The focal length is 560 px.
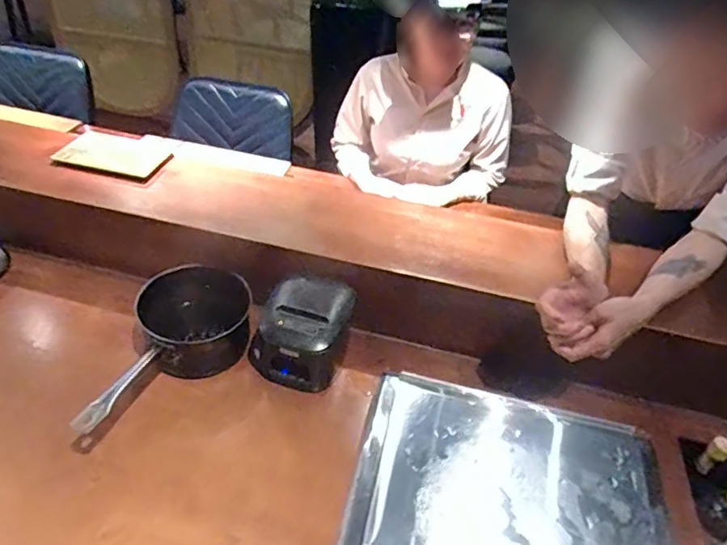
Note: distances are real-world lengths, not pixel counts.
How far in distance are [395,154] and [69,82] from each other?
121.0 cm

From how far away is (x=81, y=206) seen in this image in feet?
3.314

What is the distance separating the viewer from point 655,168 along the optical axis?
1054 mm

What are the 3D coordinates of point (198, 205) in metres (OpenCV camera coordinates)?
(-0.341, -0.138, 1.128)

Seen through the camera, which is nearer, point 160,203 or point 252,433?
point 252,433

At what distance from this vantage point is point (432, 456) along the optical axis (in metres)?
0.827

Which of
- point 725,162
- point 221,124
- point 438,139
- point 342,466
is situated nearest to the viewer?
point 342,466

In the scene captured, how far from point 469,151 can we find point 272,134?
603 mm

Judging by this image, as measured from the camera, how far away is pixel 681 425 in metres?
0.926

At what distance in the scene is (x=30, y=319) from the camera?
96.9 centimetres

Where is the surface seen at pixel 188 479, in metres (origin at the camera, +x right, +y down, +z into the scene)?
(-0.244, 0.286, 0.756)

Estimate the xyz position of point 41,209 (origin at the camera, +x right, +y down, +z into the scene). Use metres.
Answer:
(-0.606, -0.118, 1.010)

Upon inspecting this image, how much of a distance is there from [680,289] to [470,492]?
45.1 centimetres

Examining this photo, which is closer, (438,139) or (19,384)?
(19,384)

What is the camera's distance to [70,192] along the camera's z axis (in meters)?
1.052

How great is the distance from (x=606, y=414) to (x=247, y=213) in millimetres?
777

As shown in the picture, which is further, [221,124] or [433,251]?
[221,124]

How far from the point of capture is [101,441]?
2.575ft

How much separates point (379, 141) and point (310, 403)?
2.820 ft

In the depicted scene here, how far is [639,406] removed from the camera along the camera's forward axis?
0.941 meters

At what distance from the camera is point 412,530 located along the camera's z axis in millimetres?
748

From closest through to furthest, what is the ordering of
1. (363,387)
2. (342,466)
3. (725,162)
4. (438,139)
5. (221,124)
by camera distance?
(342,466)
(363,387)
(725,162)
(438,139)
(221,124)

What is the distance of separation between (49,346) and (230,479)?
44.1cm
